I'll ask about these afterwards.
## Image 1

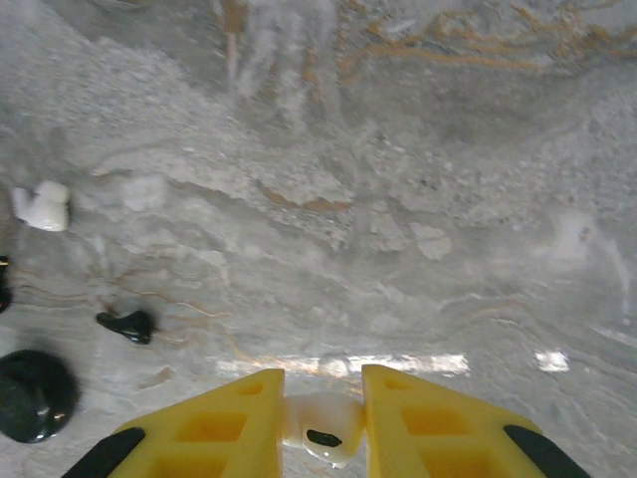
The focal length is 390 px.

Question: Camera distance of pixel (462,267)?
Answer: 144 millimetres.

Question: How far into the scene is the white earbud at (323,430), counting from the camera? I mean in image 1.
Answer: 89 millimetres.

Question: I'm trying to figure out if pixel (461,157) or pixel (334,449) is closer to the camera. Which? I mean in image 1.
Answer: Pixel (334,449).

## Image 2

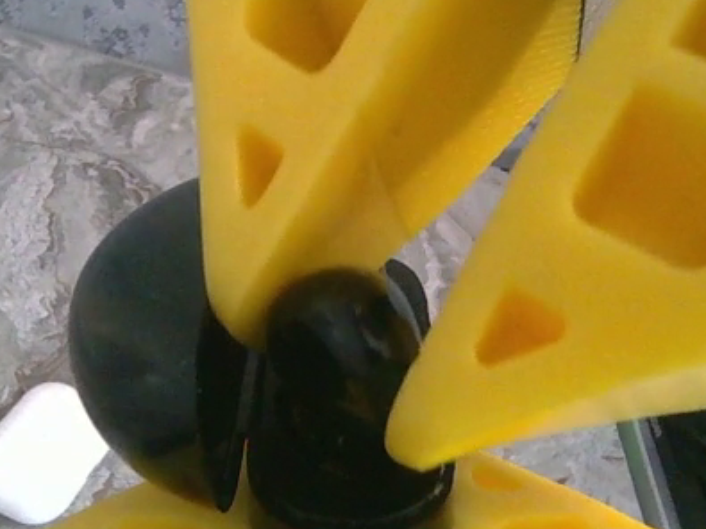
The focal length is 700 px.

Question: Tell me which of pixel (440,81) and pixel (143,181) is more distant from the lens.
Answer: Pixel (143,181).

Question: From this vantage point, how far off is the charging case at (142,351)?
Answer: 61 millimetres.

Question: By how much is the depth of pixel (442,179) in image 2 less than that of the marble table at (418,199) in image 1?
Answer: 67 millimetres.

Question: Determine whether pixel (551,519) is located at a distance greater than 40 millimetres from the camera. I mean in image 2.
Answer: Yep.

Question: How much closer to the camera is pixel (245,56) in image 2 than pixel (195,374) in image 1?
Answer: 126 millimetres.

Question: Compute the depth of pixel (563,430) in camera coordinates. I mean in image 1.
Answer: 147 millimetres.

